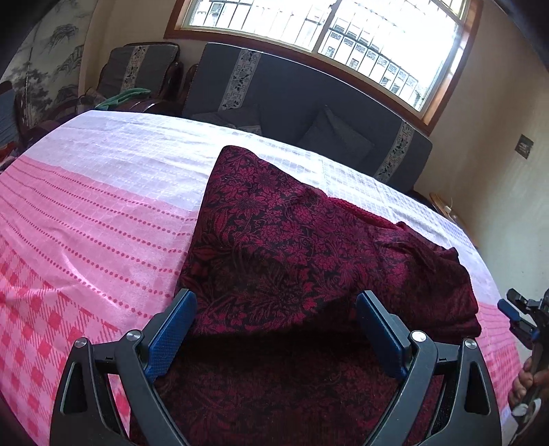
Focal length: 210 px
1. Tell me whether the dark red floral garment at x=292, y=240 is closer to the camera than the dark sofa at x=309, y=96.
yes
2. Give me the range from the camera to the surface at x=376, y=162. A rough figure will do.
45 inches
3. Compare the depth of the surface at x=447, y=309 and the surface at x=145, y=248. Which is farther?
the surface at x=447, y=309
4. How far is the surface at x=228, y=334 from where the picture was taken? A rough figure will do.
4 inches
